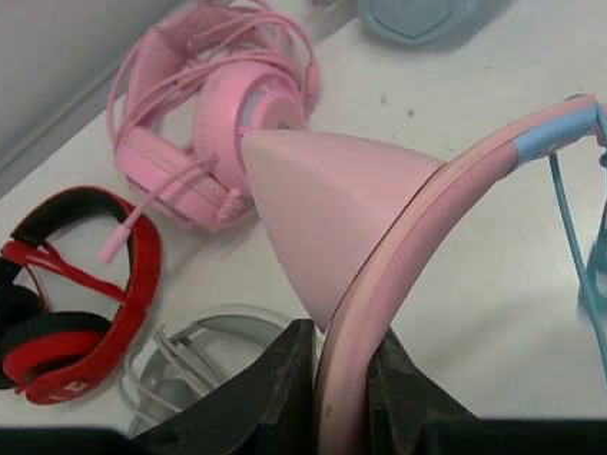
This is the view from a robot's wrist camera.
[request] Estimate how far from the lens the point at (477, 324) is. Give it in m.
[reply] I'd say 0.404 meters.
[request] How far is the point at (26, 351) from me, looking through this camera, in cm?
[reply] The depth is 45.0 centimeters.
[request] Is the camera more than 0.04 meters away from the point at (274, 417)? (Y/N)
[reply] Y
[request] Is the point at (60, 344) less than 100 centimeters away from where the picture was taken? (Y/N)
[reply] Y
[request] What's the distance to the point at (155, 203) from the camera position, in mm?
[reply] It's roughly 435 millimeters from the lens.
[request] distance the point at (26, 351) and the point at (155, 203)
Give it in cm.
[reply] Looks like 15.6 centimeters.
